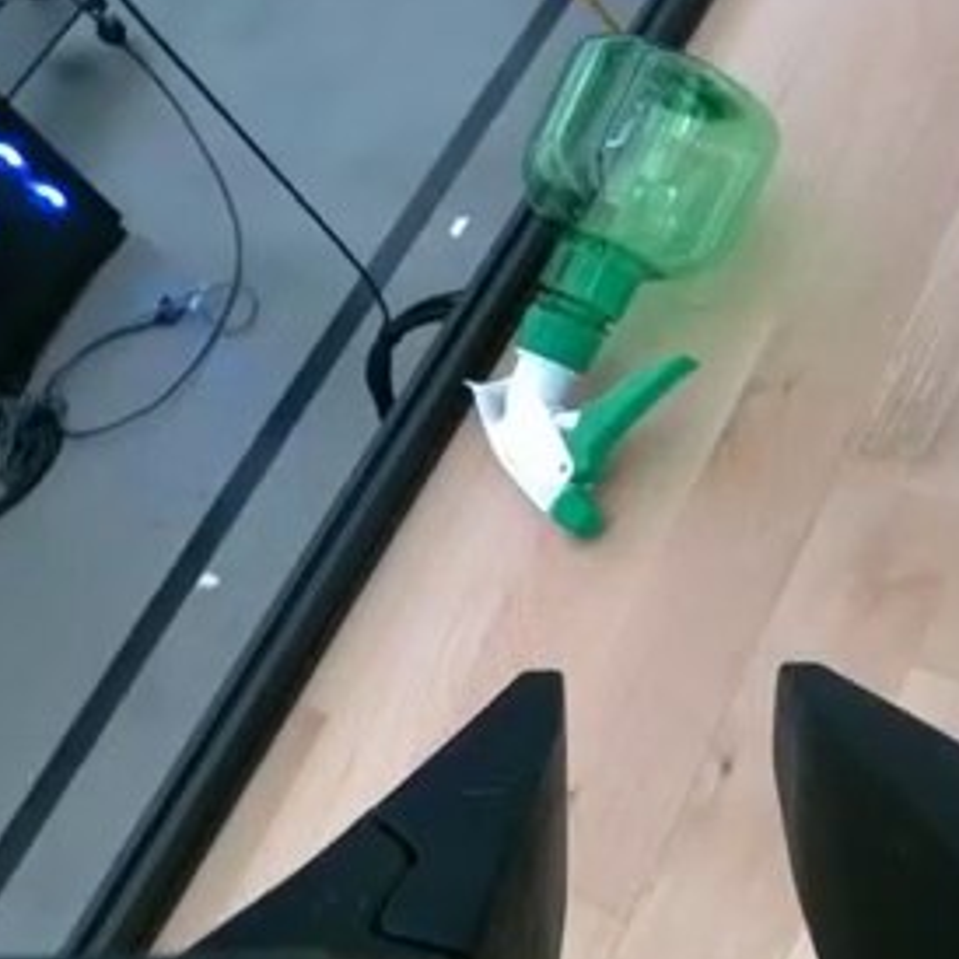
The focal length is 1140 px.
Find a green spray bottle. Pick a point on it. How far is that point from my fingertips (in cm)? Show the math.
Where the fingertips would meet: at (660, 707), depth ≈ 11.0 cm
Green spray bottle: at (652, 159), depth ≈ 40.3 cm
Ahead = object depth − fingertip depth = 40.3 − 11.0 = 29.3 cm
Right of the fingertips ≈ 2.5 cm
Down from the fingertips ≈ -14.3 cm
Distance = √(ahead² + right² + down²) = √(29.3² + 2.5² + (-14.3)²) = 32.7 cm
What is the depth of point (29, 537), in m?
2.021
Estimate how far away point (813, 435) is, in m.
0.387
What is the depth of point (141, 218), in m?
2.433
